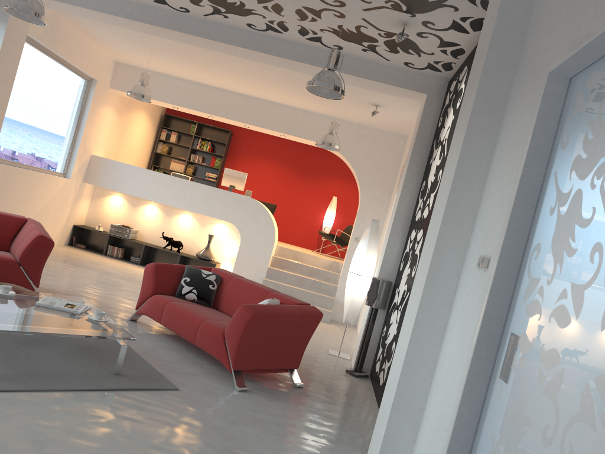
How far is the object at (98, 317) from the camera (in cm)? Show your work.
Opposite edges: (87, 314), (110, 319)
True span: about 18.2 cm
Apparent span = sqrt((110 - 87)^2 + (319 - 314)^2) = 24 px
Focal length: about 520 px
Distance = focal length * true span / apparent span = 520 * 18.2 / 24 = 394.3 cm
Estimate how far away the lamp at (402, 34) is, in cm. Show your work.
Opposite edges: (405, 25), (396, 40)
True span: about 16.4 cm
Apparent span = sqrt((405 - 396)^2 + (40 - 25)^2) = 17 px
Distance = focal length * true span / apparent span = 520 * 16.4 / 17 = 501.6 cm
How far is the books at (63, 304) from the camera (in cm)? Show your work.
Opposite edges: (39, 300), (87, 310)
True span: about 40.3 cm
Apparent span = sqrt((87 - 39)^2 + (310 - 300)^2) = 49 px
Distance = focal length * true span / apparent span = 520 * 40.3 / 49 = 427.7 cm
